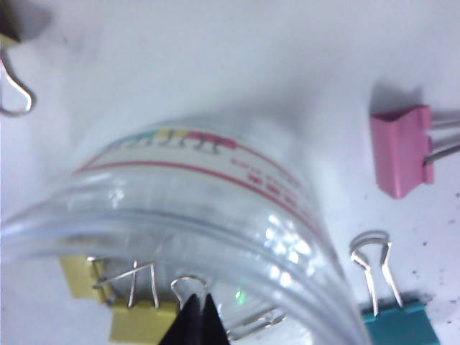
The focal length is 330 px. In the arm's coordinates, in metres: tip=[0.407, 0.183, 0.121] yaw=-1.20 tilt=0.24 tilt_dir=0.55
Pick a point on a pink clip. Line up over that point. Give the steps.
Pink clip: pixel (401, 141)
Going straight down, the gripper lands at: (215, 243)
Offset right in the picture ~ 0.057 m
Offset up in the picture ~ 0.043 m
Picture right, in the arm's axes = (cos(yaw), sin(yaw)) = (cos(-1.20), sin(-1.20)) = (0.362, -0.932)
Picture up, in the arm's axes = (-sin(yaw), cos(yaw)) = (0.932, 0.362)
Move = offset right * picture right + offset up * picture up = 0.057 * (0.362, -0.932) + 0.043 * (0.932, 0.362) = (0.061, -0.038) m
New position = tip + move = (0.407, 0.183) + (0.061, -0.038) = (0.468, 0.145) m
Length of the move = sqrt(0.061**2 + (-0.038)**2) = 0.072 m
Lined up before the move (within 0.02 m)? 0.072 >= 0.02, so no
